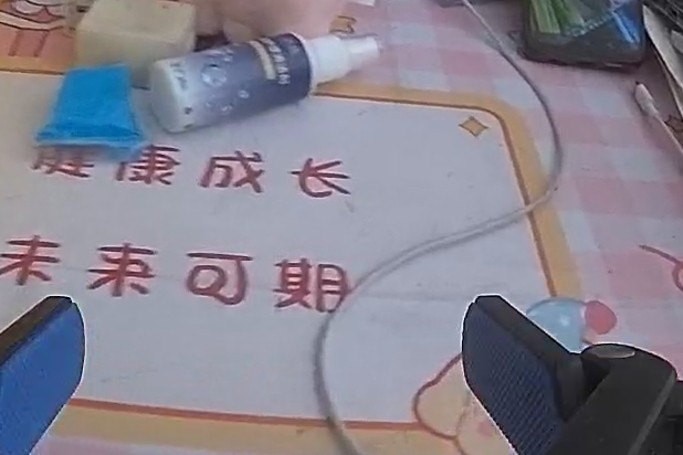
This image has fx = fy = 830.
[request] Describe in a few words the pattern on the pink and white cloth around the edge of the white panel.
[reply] Checked squares
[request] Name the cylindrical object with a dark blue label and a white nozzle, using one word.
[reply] Bottle
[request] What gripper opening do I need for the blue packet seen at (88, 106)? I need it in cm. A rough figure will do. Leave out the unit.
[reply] 4
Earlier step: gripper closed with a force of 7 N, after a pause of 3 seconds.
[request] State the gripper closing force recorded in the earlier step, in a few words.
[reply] 7 N
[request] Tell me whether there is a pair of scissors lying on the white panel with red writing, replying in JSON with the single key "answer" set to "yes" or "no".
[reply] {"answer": "no"}
